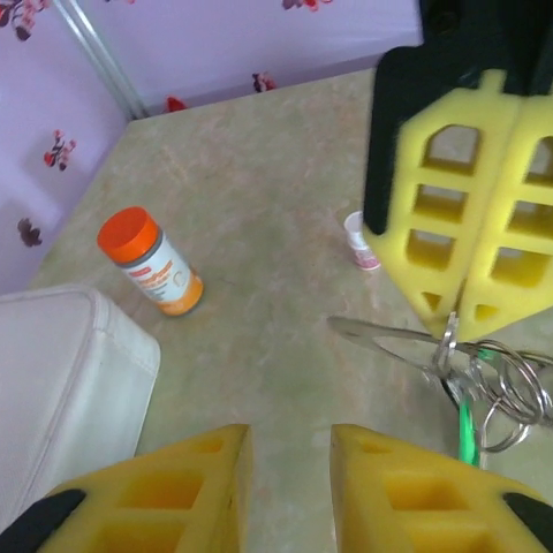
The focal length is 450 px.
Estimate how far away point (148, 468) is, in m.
0.072
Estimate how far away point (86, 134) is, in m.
0.725
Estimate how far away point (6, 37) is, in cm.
60.5
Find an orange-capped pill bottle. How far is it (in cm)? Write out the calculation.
Pixel: (150, 262)
Opposite edges: (112, 217), (192, 308)
Span in the image = sqrt((192 - 112)**2 + (308 - 217)**2) = 121 px
Physical span ~ 11.5 cm
Depth = focal length * physical span / span in the image = 450 * 11.5 / 121 = 42.8 cm
